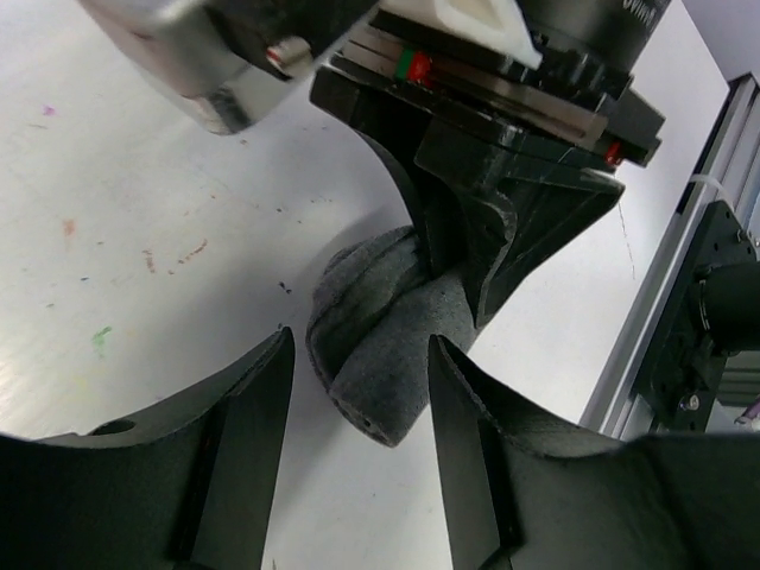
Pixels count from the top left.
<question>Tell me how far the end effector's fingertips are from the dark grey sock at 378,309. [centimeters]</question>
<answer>roughly 4.0 centimeters</answer>
